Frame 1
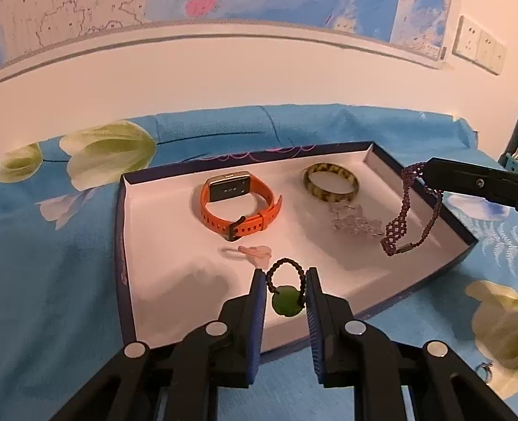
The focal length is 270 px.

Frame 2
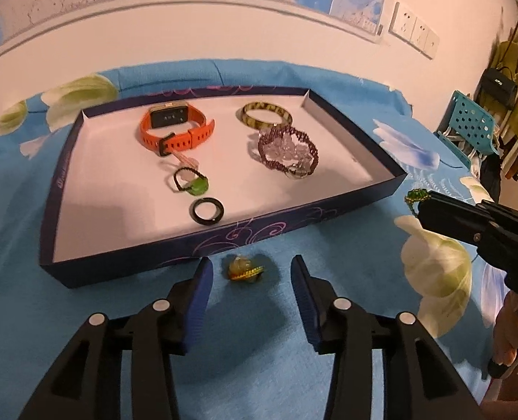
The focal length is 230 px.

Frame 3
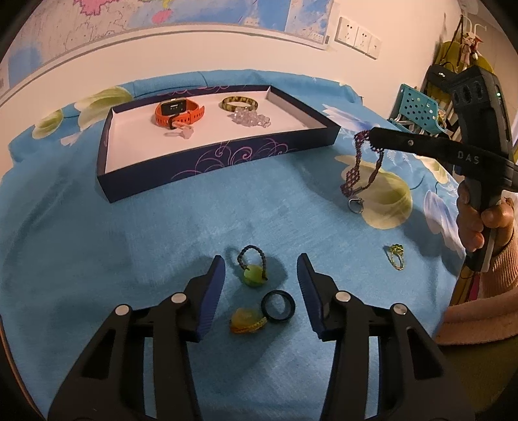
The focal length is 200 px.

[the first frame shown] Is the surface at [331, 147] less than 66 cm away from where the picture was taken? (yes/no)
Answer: Yes.
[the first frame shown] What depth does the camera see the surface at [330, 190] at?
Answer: Approximately 28.0 cm.
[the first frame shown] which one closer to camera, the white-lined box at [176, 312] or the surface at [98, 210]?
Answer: The white-lined box at [176, 312].
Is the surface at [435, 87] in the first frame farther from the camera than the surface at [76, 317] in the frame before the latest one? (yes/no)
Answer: Yes.
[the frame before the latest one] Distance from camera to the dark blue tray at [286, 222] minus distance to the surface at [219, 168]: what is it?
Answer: Approximately -4.4 cm.
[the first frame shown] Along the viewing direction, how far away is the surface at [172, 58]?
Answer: Approximately 26.1 cm.
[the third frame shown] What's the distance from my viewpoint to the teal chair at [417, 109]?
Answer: Approximately 65.3 cm.
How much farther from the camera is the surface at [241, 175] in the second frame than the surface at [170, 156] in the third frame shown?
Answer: 3.5 cm.
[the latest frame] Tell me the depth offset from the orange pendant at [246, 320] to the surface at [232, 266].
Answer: Approximately 3.1 cm.
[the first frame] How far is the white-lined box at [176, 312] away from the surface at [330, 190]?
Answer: Approximately 19.6 cm.
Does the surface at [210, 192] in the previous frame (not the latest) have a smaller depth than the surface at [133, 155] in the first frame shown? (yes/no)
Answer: Yes.
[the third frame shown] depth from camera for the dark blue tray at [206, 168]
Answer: Approximately 18.5 cm.
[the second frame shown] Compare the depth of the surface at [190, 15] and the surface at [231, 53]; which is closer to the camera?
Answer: The surface at [190, 15].
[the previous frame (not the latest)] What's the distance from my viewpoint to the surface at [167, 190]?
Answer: Approximately 15.9 cm.
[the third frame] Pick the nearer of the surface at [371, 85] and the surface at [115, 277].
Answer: The surface at [115, 277].
